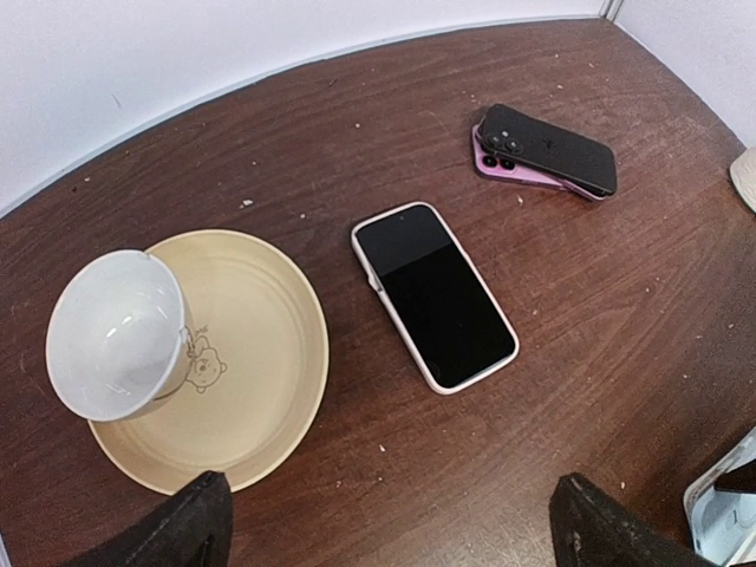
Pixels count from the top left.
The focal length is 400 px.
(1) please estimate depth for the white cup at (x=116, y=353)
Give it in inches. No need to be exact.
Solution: 10
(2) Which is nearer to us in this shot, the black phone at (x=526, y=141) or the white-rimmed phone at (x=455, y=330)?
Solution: white-rimmed phone
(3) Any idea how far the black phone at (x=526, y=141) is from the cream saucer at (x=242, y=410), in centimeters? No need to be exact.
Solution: 35
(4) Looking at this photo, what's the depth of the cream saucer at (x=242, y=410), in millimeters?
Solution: 262
